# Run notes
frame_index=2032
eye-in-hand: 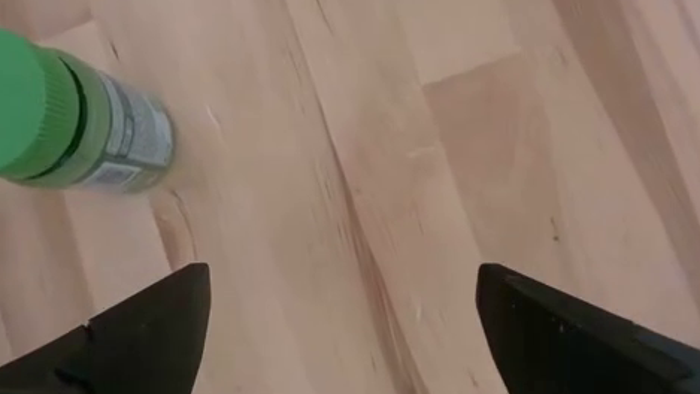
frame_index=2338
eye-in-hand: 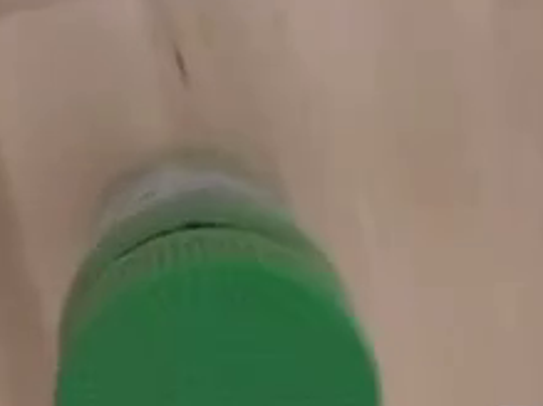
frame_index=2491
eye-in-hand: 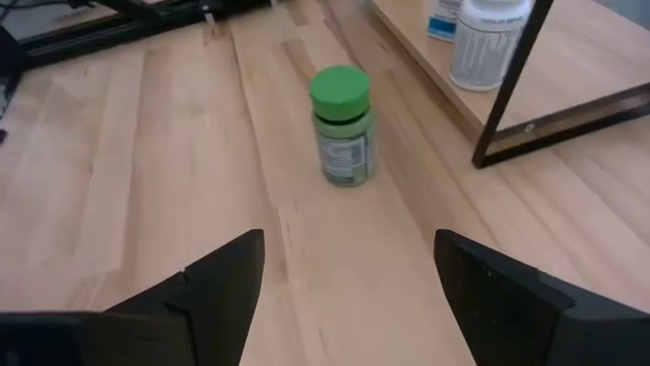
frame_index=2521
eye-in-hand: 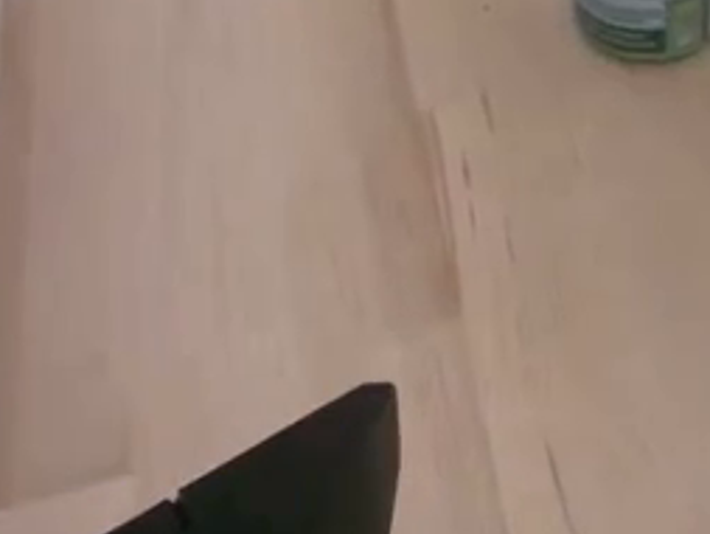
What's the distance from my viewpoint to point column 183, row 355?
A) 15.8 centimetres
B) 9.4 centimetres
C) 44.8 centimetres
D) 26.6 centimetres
D
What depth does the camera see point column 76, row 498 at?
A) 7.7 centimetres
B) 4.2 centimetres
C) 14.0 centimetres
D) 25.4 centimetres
D
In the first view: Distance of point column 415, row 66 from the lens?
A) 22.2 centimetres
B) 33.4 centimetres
A
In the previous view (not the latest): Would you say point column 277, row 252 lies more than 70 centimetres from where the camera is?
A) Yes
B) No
B
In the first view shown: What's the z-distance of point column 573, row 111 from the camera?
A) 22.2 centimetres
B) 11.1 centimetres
A
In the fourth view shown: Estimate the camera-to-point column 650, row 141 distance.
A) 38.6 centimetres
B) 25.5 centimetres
B
